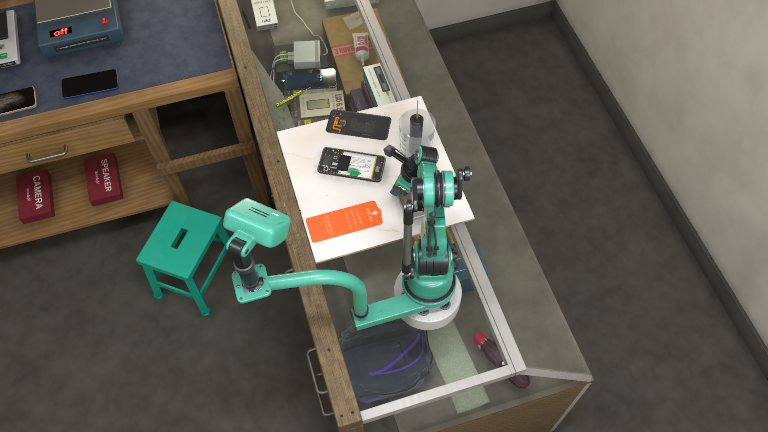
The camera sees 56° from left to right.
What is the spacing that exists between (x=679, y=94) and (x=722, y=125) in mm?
219

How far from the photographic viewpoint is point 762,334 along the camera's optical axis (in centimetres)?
228.9

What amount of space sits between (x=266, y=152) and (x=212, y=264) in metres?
0.87

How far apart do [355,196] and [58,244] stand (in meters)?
1.38

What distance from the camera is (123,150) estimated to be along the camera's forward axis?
2498mm

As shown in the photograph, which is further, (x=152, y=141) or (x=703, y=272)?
(x=703, y=272)

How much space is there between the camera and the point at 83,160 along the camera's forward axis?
2477mm

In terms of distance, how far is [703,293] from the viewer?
246.2 centimetres

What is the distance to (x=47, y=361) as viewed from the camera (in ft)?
7.69

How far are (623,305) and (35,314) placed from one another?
196.0 cm

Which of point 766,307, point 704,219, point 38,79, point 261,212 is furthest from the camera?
point 704,219

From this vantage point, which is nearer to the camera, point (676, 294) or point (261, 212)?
point (261, 212)

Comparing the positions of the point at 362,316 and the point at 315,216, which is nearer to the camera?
the point at 362,316

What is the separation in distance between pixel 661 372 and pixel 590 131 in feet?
3.14

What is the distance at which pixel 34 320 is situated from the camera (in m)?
2.42

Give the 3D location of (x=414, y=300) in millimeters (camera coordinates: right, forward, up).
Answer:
(62, 1477, -171)

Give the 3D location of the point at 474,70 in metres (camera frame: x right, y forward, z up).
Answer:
(0.367, 2.960, 0.590)

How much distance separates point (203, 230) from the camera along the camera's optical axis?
227.7 centimetres

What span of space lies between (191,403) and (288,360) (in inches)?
12.78

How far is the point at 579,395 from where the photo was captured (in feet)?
6.23

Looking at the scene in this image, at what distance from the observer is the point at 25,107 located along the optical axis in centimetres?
194.3

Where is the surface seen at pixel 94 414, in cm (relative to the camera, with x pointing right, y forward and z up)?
(-89.6, 225.8, -61.4)

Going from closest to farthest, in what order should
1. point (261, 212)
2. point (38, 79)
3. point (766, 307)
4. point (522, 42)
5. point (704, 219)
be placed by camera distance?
1. point (261, 212)
2. point (38, 79)
3. point (766, 307)
4. point (704, 219)
5. point (522, 42)
